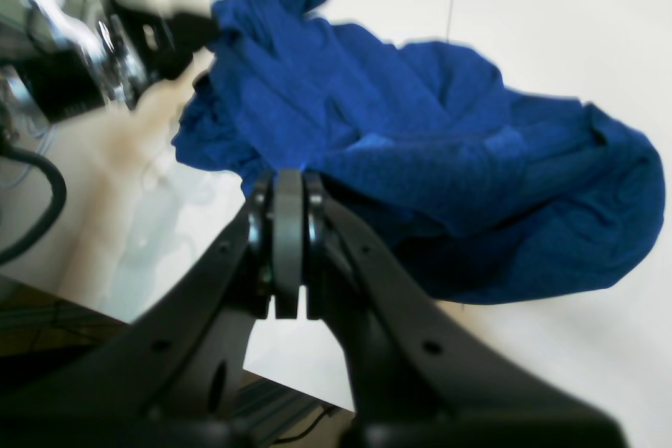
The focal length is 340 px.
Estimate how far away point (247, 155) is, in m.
0.370
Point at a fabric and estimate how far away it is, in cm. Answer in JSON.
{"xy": [547, 229], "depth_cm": 23.5}
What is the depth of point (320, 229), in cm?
9.5
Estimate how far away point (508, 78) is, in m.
0.277
